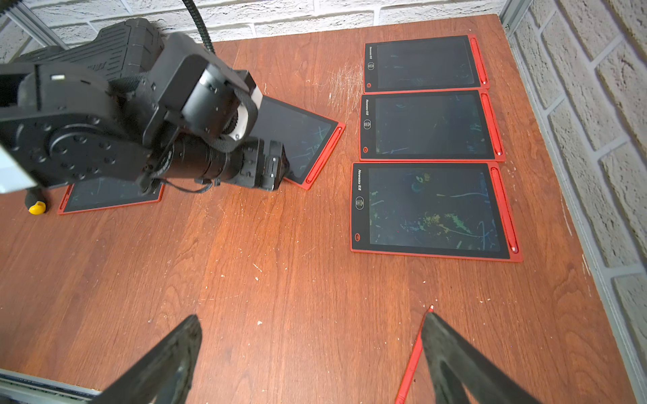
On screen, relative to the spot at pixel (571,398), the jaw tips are higher.
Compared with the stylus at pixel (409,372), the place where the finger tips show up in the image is higher.
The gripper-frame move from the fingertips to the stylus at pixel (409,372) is 11.3 centimetres right, 20.4 centimetres down and 9.3 centimetres forward.
